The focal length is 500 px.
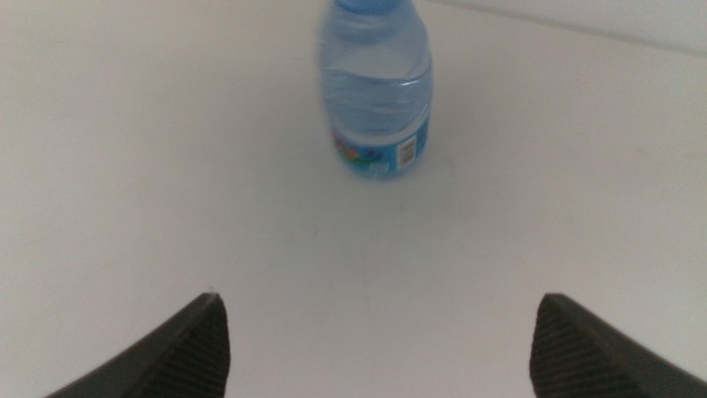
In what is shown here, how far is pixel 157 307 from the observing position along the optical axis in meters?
0.338

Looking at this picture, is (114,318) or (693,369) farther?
(114,318)

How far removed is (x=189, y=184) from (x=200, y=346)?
0.290 metres

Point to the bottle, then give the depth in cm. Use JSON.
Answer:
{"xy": [378, 94], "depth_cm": 26.9}

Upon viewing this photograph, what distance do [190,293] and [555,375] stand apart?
281 millimetres

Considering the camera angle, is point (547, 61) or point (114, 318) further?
point (547, 61)

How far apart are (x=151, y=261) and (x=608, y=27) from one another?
0.384m

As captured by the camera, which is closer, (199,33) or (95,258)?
(95,258)

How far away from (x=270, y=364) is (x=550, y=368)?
0.789 feet

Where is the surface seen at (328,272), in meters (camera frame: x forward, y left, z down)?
(0.338, 0.017, 0.050)

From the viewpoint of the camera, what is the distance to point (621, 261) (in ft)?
1.068

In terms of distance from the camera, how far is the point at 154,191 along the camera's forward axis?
0.370m

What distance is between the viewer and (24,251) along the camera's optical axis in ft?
1.176

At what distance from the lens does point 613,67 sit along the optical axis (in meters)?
0.384

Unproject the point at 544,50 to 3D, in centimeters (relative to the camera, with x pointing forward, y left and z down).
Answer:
(39.5, -15.0, -11.6)

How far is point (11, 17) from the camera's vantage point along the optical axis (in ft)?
1.452

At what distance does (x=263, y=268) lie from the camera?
13.50 inches

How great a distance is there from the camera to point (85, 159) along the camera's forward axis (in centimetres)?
38.4
